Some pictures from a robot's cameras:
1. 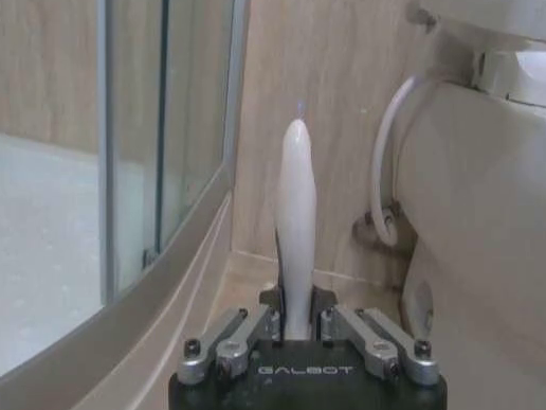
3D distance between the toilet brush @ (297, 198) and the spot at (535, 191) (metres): 0.310
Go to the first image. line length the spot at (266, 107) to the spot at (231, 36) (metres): 0.141
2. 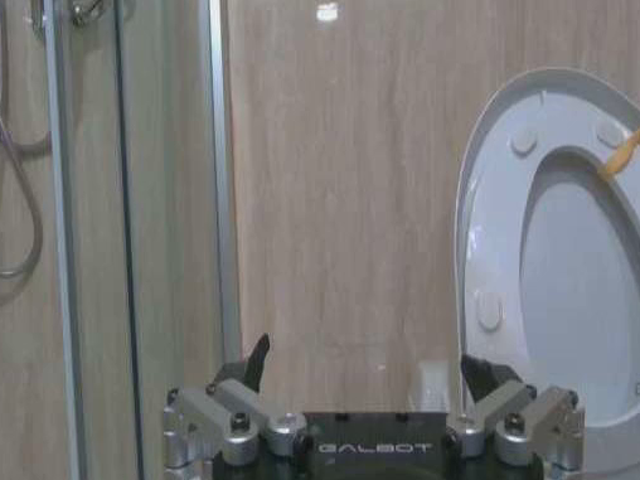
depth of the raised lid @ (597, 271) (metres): 0.619
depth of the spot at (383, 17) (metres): 0.899
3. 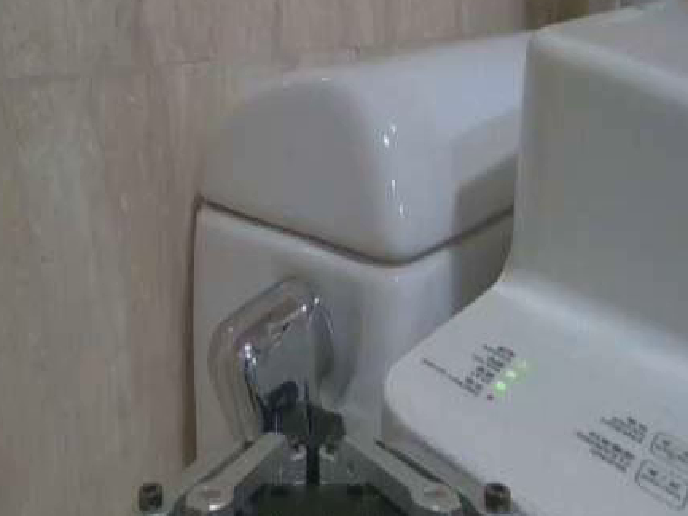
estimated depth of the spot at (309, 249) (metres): 0.271
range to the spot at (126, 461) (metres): 0.335
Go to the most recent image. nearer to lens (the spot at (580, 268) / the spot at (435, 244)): spot at (580, 268)
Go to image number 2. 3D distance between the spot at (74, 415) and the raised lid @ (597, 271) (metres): 0.741
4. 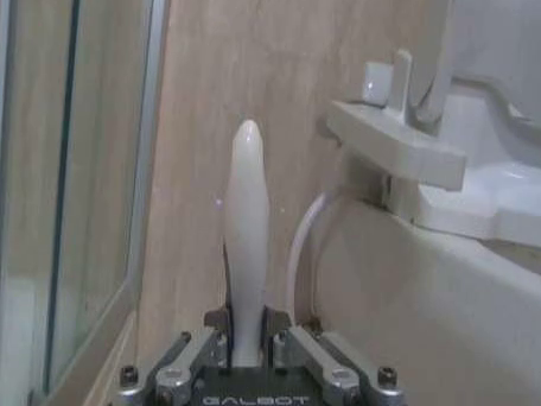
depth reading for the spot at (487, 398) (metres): 0.360
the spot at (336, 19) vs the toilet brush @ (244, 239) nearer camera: toilet brush @ (244, 239)
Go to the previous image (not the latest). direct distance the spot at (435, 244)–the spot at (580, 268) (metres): 0.071
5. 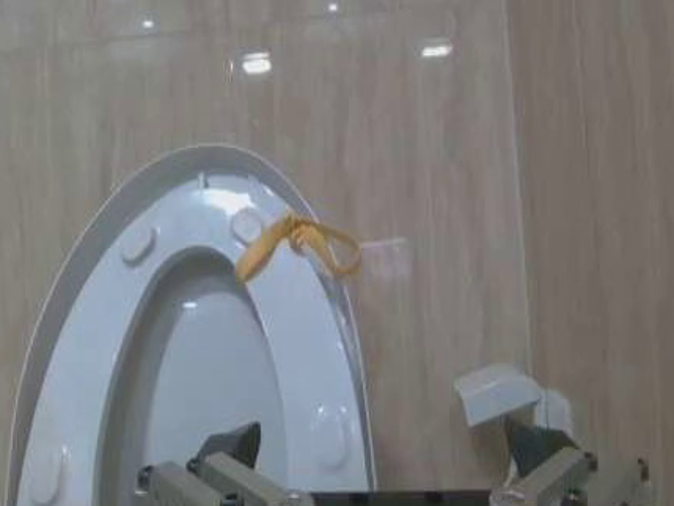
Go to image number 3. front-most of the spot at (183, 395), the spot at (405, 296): spot at (405, 296)
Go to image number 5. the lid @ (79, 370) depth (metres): 0.589
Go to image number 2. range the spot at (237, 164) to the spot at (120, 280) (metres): 0.435
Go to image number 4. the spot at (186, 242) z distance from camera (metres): 0.837
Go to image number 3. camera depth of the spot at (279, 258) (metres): 0.283
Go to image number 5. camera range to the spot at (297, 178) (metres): 0.909
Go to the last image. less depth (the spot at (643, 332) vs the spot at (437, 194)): spot at (643, 332)
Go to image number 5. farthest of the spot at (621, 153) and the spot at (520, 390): spot at (520, 390)
